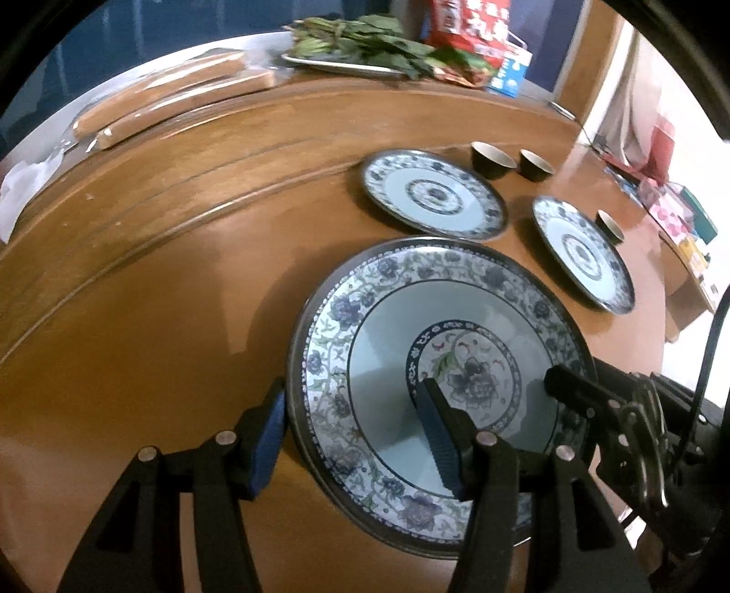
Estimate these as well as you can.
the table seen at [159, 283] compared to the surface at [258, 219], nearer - the table seen at [159, 283]
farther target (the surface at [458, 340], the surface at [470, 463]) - the surface at [458, 340]
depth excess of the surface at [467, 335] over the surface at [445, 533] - 63 mm
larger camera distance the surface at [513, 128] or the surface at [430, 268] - the surface at [513, 128]
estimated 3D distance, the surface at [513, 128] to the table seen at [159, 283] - 560 mm
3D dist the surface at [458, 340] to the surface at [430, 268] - 48 mm
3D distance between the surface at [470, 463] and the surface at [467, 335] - 90 mm
